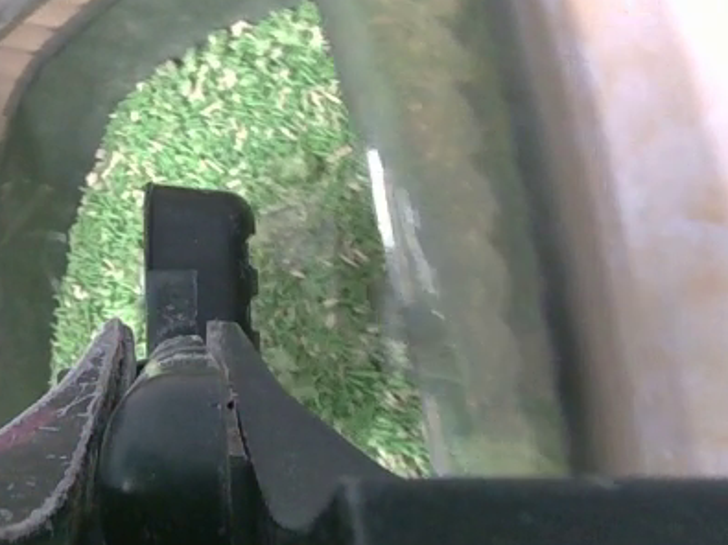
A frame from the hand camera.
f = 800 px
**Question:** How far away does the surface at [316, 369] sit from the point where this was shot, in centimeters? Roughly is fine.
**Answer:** Roughly 28 centimeters.

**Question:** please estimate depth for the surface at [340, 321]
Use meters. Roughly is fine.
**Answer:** Roughly 0.28 meters.

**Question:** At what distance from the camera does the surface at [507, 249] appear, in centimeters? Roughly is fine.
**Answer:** Roughly 19 centimeters.

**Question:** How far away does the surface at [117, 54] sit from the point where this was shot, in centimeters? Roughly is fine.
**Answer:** Roughly 34 centimeters.

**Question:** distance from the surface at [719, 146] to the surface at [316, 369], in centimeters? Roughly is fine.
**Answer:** Roughly 14 centimeters.

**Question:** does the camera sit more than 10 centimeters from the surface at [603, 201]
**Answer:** Yes.

